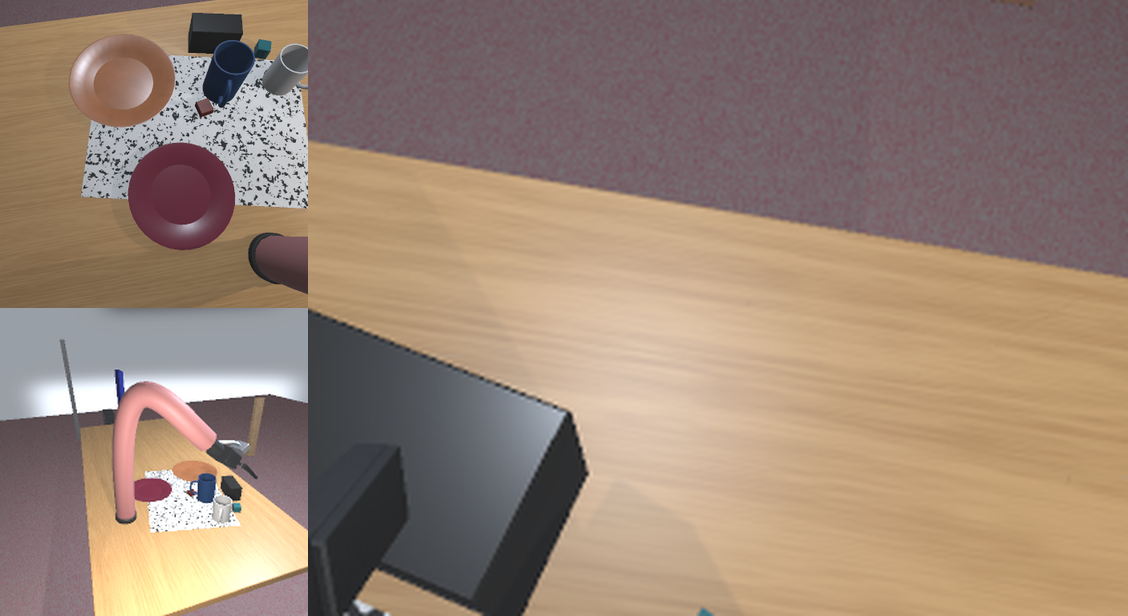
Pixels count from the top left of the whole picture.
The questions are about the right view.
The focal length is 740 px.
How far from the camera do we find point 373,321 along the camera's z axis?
11.88 inches

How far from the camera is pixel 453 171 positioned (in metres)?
0.337

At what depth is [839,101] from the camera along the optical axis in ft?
4.055

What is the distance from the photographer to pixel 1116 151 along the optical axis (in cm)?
123.1

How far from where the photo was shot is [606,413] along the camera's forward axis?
292 mm

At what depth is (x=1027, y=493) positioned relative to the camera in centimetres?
29.0

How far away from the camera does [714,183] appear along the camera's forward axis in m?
1.138
